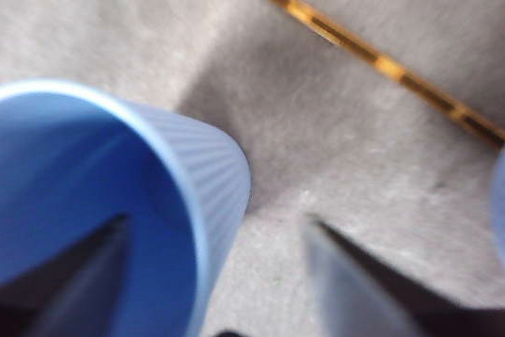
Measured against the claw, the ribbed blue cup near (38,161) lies left.
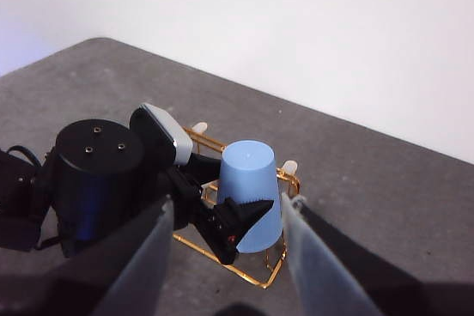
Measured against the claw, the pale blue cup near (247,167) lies right.
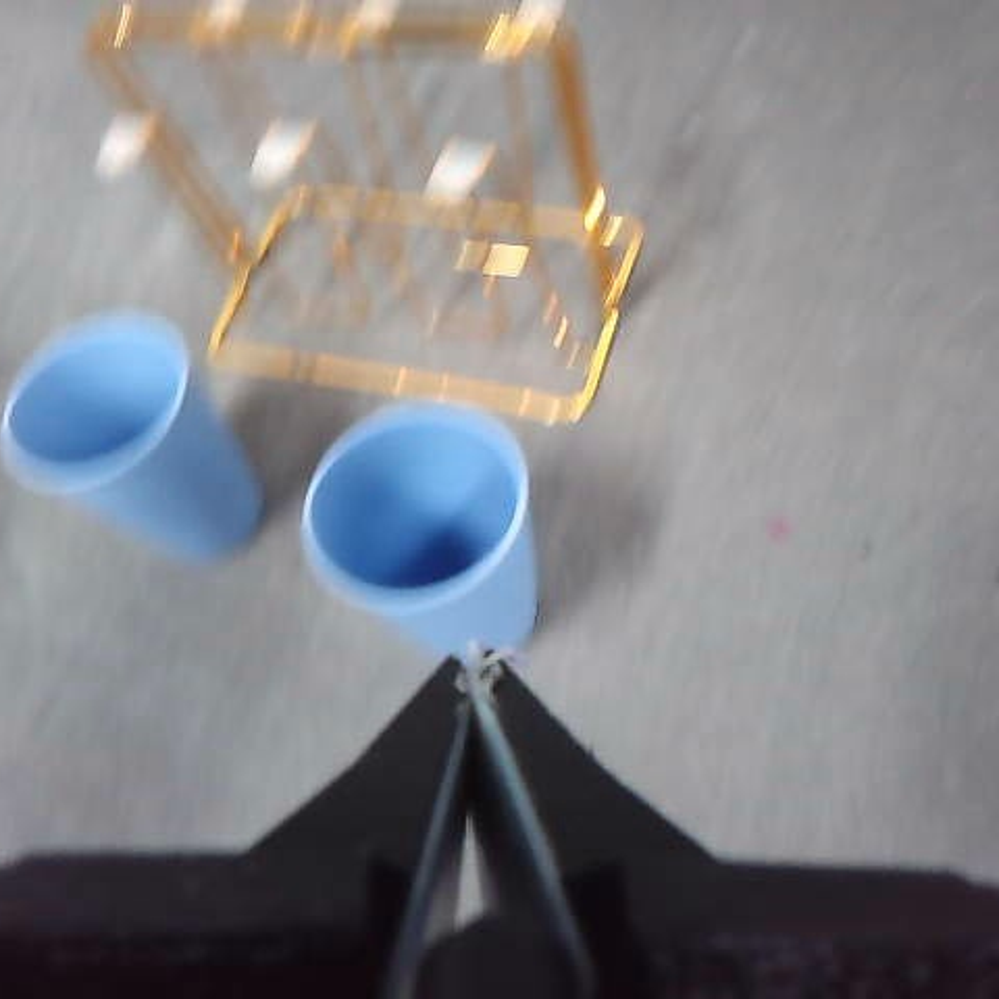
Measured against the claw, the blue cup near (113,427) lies left.
